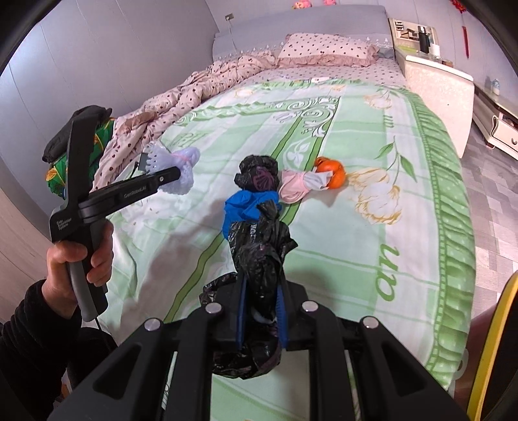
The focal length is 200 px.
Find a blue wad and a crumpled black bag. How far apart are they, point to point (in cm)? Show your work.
Blue wad: at (246, 206), depth ≈ 27.8 cm
Crumpled black bag: at (259, 249), depth ≈ 11.5 cm
Offset across the image ≈ 4.1 cm
Depth offset = 27.8 − 11.5 = 16.3 cm
Distance = √(offset across the image² + depth offset²) = √(4.1² + 16.3²) = 16.8 cm
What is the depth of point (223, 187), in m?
0.383
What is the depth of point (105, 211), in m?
0.139
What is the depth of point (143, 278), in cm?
28.5
